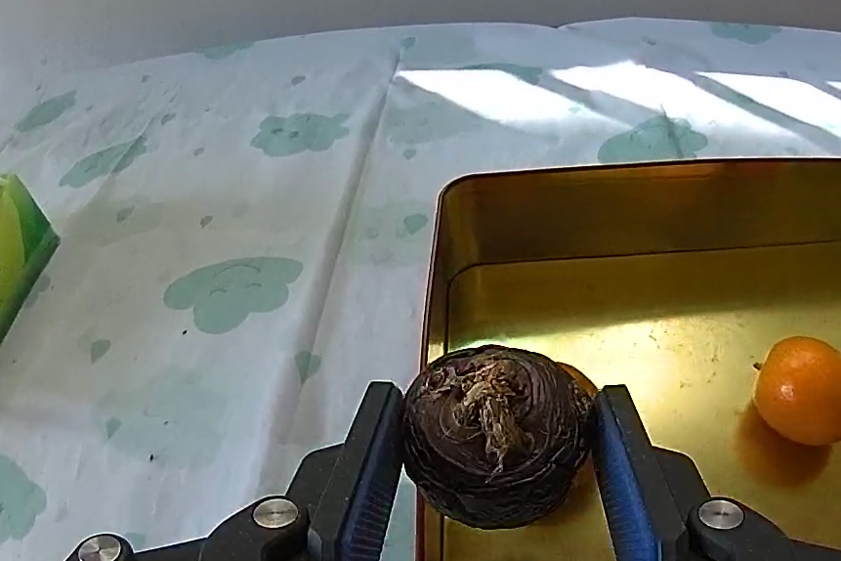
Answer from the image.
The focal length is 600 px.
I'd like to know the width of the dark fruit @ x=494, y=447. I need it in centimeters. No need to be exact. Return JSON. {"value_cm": 3}
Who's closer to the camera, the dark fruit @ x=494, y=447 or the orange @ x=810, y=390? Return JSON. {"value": "dark fruit"}
